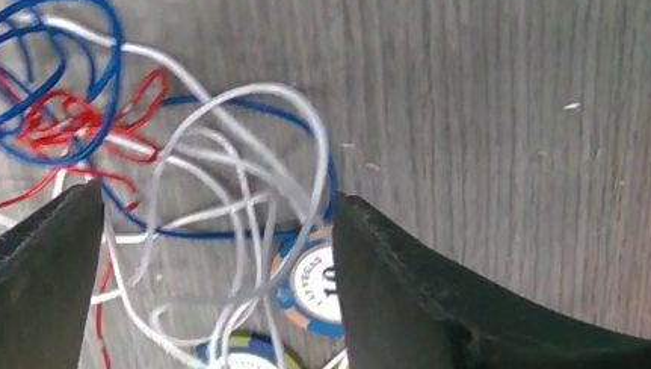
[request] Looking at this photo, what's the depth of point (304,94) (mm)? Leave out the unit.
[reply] 169
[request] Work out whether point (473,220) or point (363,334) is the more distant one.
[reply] point (473,220)
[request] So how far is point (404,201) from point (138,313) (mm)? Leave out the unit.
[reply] 93
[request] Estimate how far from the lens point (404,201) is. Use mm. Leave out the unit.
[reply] 182
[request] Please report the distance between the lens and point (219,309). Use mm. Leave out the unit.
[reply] 205
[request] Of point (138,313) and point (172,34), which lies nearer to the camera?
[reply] point (172,34)
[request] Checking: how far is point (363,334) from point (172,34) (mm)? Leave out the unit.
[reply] 90
